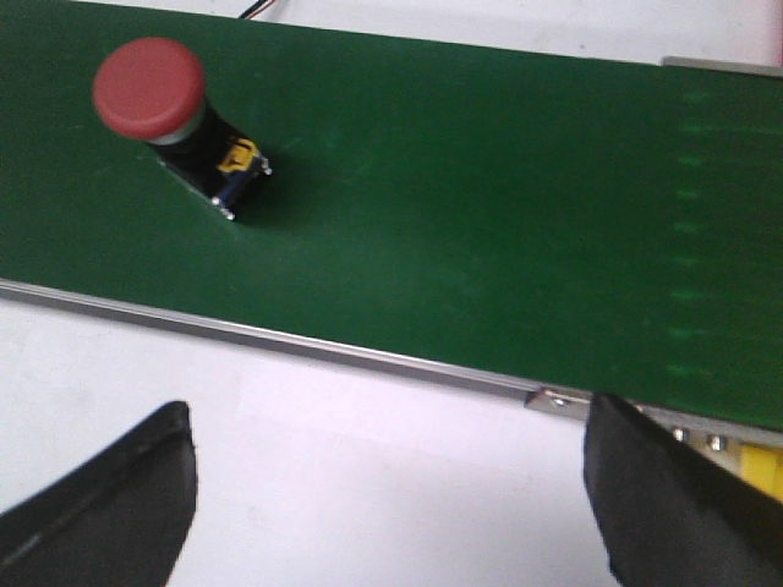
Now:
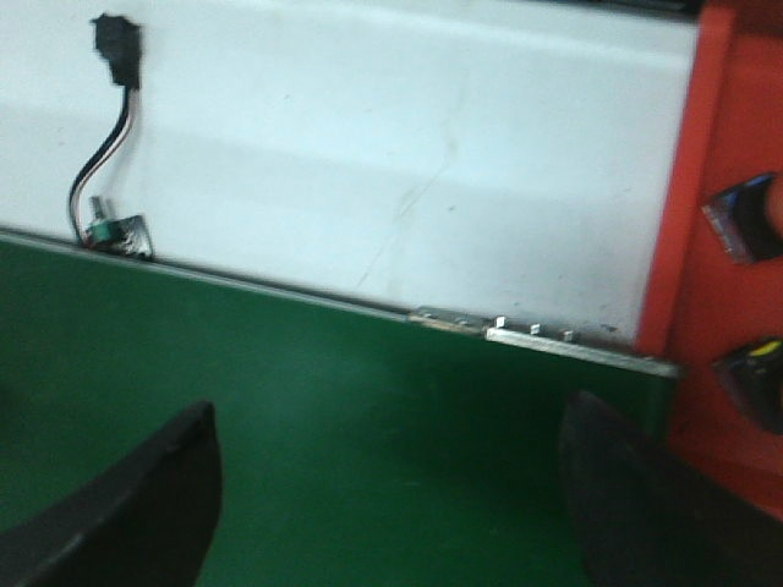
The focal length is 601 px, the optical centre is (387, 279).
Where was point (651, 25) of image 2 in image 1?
out of view
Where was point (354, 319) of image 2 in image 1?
[537, 60]
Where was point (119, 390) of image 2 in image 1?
[305, 134]
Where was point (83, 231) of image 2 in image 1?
hidden
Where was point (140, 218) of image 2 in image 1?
hidden
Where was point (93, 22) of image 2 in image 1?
out of view
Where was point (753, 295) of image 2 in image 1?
out of view
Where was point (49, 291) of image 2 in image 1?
[240, 52]
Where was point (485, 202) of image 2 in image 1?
[614, 42]
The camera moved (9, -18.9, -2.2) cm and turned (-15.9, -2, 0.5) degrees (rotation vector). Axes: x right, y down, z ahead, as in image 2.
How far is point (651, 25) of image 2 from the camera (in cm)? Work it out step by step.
Same point in image 1: out of view, so can't triangulate
Depth by eye ~ 31.0 cm
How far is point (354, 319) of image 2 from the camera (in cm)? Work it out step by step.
Same point in image 1: (537, 60)
Lens distortion: small
Corrected for the turn = (537, 60) rotated by (15.9, 2, -0.5) degrees = (583, -162)
Disparity in y = -162 - 319 = -481 px
Pixels from centre = -162 - 279 = -441 px
Depth = (focal length * move down - pixels from centre * move ahead) / disparity = (601 * (-18.9) - (-441) * (-2.2)) / (-481) = (-11358.9 - 970.2) / (-481) = -12329.1 / (-481) = 25.6 cm
